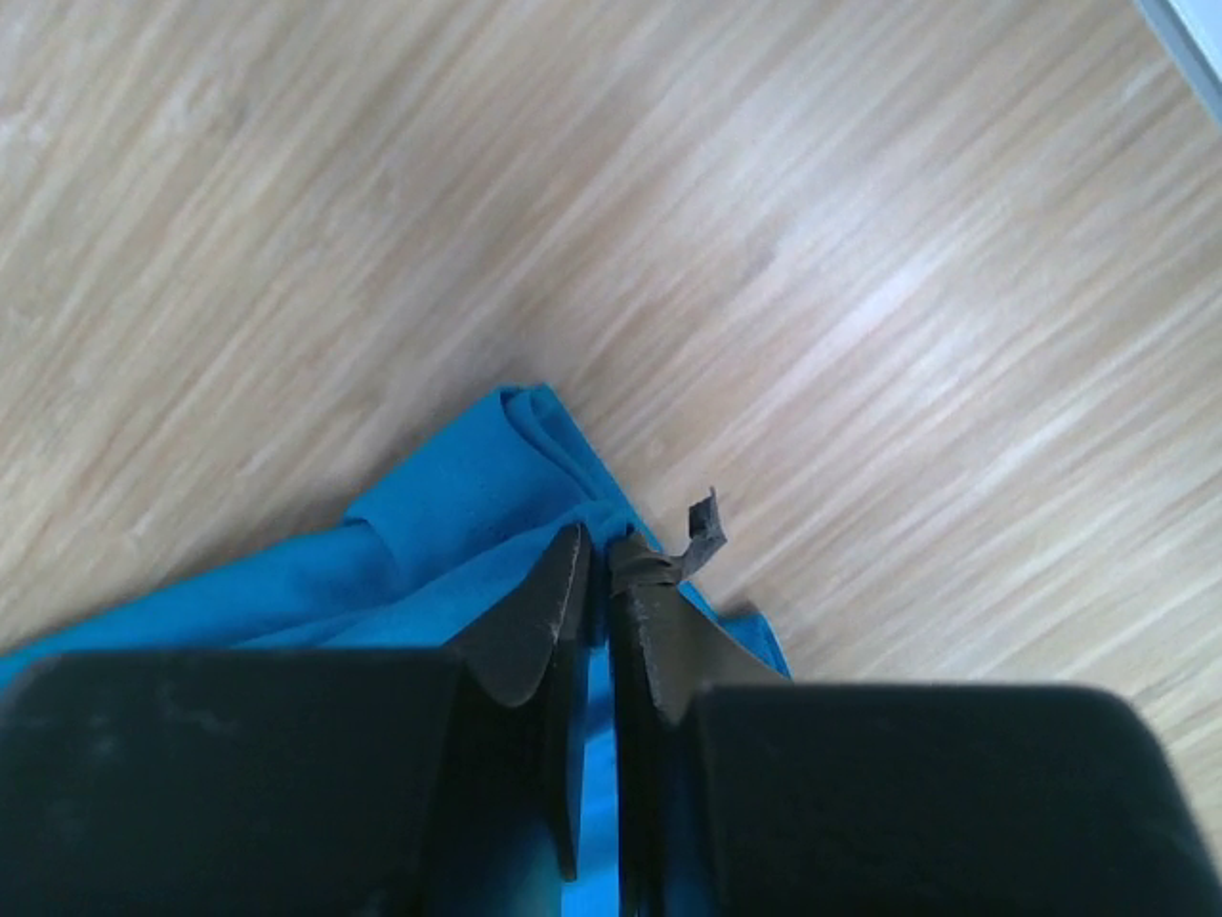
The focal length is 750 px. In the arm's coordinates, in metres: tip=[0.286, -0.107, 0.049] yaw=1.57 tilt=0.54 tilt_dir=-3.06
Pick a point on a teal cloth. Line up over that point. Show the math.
Teal cloth: at (461, 518)
Going straight down, the gripper lands at: (604, 519)
Error right in the picture ≈ -0.034 m
Error up in the picture ≈ -0.006 m
Picture right, in the arm's axes = (cos(yaw), sin(yaw)) = (cos(1.57), sin(1.57)) = (0.001, 1.000)
Picture up, in the arm's axes = (-sin(yaw), cos(yaw)) = (-1.000, 0.001)
Move = error right * picture right + error up * picture up = -0.034 * (0.001, 1.000) + (-0.006) * (-1.000, 0.001) = (0.006, -0.034) m
Target = tip + move = (0.286, -0.107) + (0.006, -0.034) = (0.292, -0.141) m
Distance to move = sqrt(0.006^2 + (-0.034)^2) = 0.035 m
Lined up to begin with (within 0.02 m)? 0.035 >= 0.02, so no
